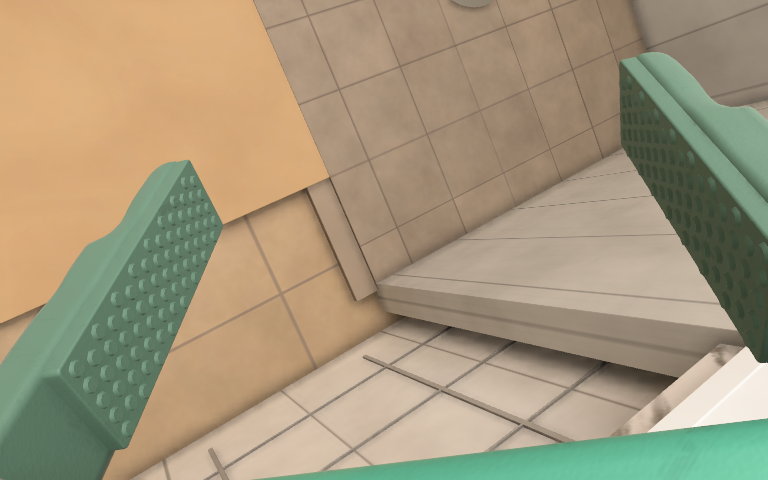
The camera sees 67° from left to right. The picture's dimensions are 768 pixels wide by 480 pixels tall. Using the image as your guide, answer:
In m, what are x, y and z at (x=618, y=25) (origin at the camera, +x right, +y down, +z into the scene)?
(0.717, -0.656, 1.774)

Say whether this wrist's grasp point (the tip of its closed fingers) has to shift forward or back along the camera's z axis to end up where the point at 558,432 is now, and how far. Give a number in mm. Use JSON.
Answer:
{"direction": "forward", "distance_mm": 620}

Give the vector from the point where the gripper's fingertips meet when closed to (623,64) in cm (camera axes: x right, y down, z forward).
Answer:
(4.8, -1.6, -1.8)

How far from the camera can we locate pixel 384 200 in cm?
142.4

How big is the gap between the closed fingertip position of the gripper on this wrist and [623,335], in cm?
69.5

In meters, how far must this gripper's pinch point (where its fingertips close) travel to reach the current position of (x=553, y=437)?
0.702

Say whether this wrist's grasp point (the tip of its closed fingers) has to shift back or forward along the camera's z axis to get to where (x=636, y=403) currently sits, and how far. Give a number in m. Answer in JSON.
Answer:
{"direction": "forward", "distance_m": 0.612}

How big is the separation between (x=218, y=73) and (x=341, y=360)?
0.702 metres

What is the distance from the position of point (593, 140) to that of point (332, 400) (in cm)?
110.8

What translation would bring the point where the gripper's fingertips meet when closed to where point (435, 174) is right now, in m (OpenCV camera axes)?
(0.128, -0.146, 1.343)

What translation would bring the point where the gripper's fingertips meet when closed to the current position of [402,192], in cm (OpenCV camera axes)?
(4.2, -9.7, 130.1)

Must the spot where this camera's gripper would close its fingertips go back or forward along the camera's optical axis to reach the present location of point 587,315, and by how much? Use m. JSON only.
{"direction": "forward", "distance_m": 0.650}

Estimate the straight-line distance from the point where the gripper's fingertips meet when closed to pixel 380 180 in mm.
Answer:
1282

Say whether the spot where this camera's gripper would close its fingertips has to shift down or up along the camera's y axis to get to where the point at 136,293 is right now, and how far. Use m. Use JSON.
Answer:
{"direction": "down", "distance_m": 0.032}

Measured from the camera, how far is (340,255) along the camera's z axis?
4.537 ft

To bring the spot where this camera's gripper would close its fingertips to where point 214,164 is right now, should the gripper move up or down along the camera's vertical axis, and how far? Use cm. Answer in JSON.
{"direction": "up", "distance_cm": 14.1}

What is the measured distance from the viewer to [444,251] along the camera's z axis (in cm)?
144.1

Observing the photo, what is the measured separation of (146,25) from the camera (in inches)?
47.13

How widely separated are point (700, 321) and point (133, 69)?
111.0cm

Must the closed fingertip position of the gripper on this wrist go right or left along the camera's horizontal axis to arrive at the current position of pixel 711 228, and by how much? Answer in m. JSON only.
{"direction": "right", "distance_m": 0.049}
